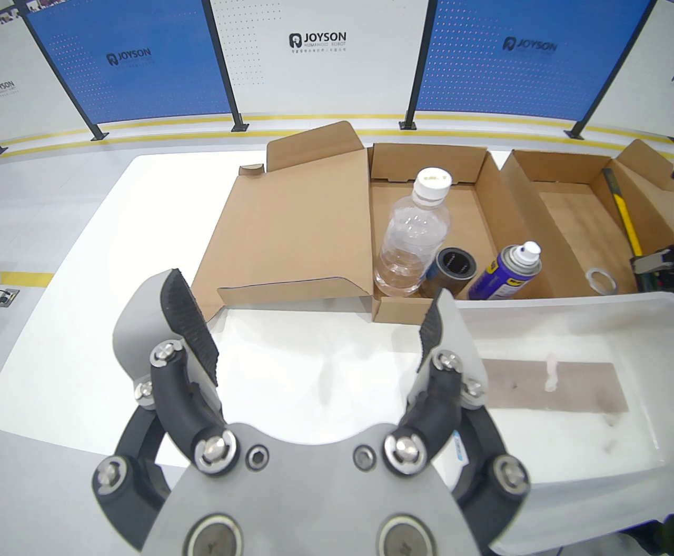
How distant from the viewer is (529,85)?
5.867 ft

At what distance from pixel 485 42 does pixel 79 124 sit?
3684 mm

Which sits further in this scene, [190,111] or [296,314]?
[190,111]

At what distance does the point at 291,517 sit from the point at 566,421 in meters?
0.388

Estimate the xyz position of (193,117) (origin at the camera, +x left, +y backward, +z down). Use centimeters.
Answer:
(114.8, -223.5, -149.4)

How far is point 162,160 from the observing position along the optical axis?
0.580 metres

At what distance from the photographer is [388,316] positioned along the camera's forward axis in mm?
324

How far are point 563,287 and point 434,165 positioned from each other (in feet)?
0.943

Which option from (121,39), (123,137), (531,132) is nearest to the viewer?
(121,39)

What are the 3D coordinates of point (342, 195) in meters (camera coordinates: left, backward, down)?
(-0.038, -0.406, -0.138)

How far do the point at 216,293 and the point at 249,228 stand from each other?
12.8cm

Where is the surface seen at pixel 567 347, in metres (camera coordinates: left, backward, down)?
(-0.329, -0.314, 0.088)

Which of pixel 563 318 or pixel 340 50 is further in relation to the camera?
pixel 340 50

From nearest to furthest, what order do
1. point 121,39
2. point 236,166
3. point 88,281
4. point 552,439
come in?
point 552,439, point 88,281, point 236,166, point 121,39

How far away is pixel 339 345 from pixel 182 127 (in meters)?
2.754

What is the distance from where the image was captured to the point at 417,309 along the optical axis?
0.303 meters

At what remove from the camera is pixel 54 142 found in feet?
7.690

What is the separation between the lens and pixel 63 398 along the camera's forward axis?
31.0cm

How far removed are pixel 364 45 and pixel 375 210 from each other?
1.979 meters

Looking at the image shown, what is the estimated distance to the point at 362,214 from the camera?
37.0cm

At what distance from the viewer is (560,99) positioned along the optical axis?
1.837 meters

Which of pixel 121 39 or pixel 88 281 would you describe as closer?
pixel 88 281

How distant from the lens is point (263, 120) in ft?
7.289
